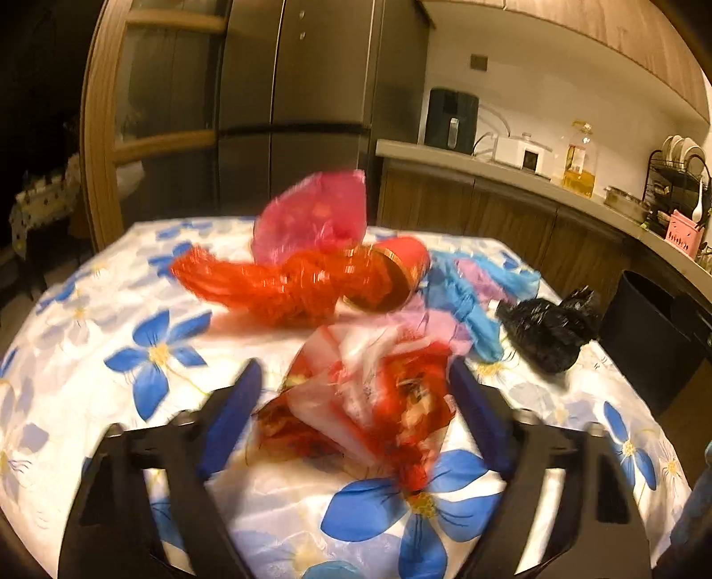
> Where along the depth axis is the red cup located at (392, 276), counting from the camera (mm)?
Its depth is about 206 millimeters.
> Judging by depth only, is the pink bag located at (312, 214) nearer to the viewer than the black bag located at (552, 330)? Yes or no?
no
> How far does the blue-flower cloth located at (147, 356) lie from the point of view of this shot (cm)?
That's 15.6 centimeters.
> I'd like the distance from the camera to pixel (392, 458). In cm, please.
Depth: 9.7 centimeters.
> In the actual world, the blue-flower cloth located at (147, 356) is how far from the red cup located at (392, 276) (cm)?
Approximately 19.6 centimeters.
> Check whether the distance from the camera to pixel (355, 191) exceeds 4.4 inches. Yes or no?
yes
